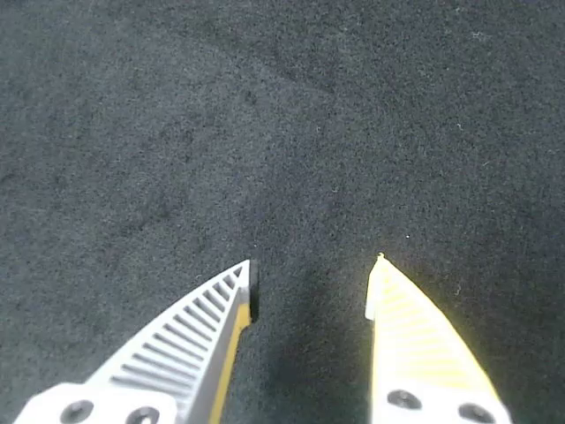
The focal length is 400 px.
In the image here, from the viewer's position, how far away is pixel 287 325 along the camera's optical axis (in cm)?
14.7

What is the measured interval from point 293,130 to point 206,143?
0.04 meters

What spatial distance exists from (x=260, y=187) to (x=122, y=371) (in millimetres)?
93

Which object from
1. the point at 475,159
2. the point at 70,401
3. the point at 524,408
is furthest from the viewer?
the point at 475,159

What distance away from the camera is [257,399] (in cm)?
14.0

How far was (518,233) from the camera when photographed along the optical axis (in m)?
0.16

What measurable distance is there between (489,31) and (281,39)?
96mm

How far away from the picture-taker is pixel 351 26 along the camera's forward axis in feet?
0.61

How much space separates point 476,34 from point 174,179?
5.96 inches

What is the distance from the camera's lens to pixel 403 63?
18.0 cm

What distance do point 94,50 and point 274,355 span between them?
0.498ft

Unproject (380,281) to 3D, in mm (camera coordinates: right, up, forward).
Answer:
(32, -22, 119)

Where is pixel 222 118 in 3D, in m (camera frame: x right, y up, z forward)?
(-0.022, 0.037, 0.171)

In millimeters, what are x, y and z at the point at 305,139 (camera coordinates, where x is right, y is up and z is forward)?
(14, 28, 168)

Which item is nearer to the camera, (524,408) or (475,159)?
(524,408)

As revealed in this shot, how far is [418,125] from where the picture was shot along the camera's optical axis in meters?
0.17

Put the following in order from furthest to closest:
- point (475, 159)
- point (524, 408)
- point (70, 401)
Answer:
point (475, 159), point (524, 408), point (70, 401)

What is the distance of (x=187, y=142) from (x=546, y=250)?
0.15 metres

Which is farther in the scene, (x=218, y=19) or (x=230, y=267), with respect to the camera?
(x=218, y=19)

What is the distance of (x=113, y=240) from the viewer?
6.13 inches

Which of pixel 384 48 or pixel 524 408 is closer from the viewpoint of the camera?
pixel 524 408

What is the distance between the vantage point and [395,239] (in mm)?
156

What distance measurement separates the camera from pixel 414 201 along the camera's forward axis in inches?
6.32
